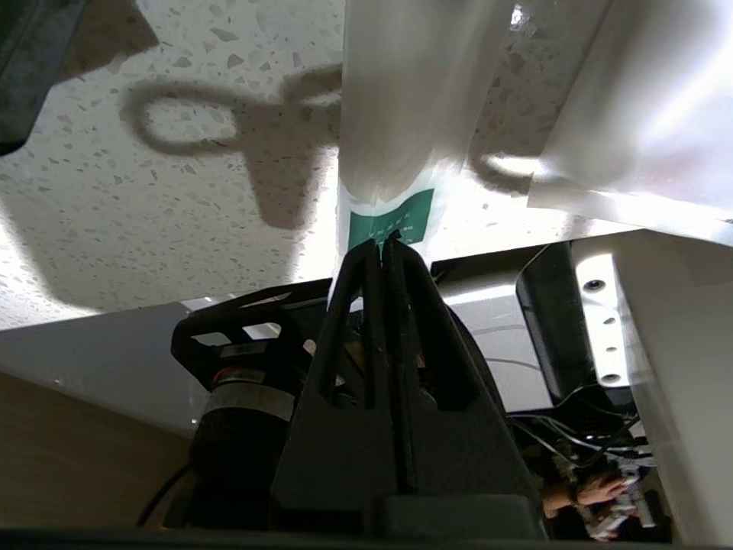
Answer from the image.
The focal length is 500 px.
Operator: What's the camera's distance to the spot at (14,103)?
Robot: 0.077 m
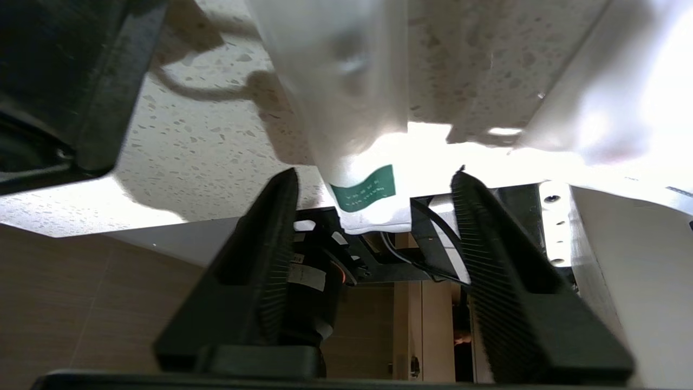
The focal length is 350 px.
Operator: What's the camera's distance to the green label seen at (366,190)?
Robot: 0.151 m
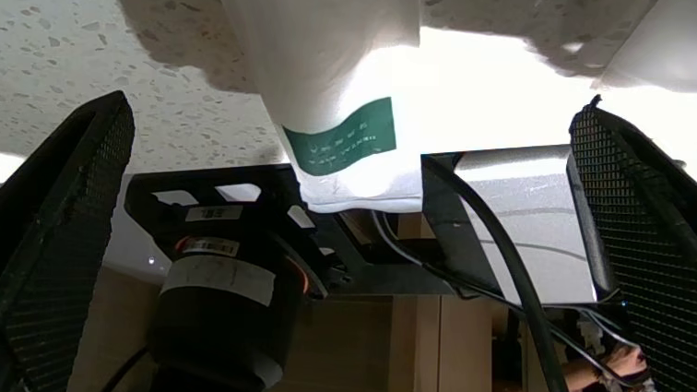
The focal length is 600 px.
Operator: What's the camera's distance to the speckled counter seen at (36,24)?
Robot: 0.132 m
